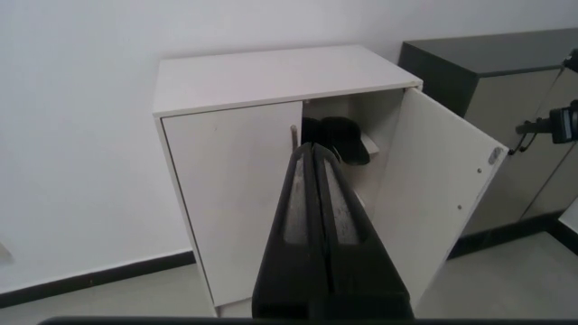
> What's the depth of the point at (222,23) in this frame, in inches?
Around 25.2 inches.
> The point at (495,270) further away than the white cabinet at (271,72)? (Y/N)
Y
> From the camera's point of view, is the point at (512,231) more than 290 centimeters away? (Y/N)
N
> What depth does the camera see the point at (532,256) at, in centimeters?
It's roughly 125.9 centimeters from the lens.
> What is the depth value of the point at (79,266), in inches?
Around 36.9 inches.
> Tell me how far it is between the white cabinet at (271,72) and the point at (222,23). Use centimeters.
18.6 centimeters
